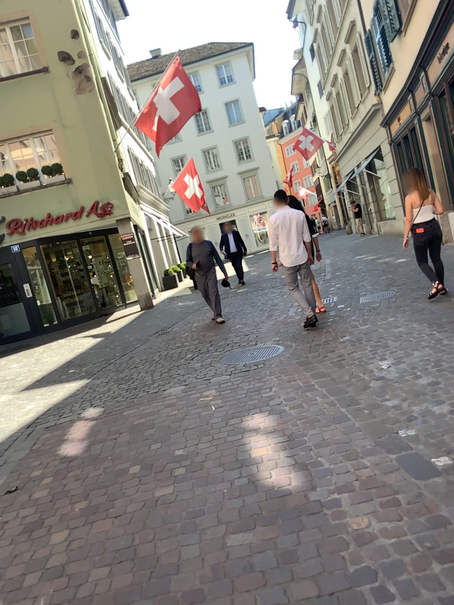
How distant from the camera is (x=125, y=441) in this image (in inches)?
150

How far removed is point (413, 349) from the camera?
4.40 metres

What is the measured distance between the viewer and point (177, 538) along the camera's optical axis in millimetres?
2354

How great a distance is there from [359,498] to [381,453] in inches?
17.7

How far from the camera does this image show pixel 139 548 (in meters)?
2.35

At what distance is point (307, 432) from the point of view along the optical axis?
10.6 ft

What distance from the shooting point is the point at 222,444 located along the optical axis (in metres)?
3.34

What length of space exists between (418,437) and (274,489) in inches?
34.8

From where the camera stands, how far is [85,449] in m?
3.88

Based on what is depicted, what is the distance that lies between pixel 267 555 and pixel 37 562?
45.9 inches

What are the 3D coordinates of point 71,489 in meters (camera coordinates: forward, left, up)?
(3.20, 1.00, -1.20)

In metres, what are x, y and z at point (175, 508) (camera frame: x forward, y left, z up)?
(2.64, 0.28, -1.09)

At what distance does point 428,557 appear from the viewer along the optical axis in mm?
1895

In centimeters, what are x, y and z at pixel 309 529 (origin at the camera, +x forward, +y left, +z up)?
(220, -36, -100)

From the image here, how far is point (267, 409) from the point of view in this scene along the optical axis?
3822mm
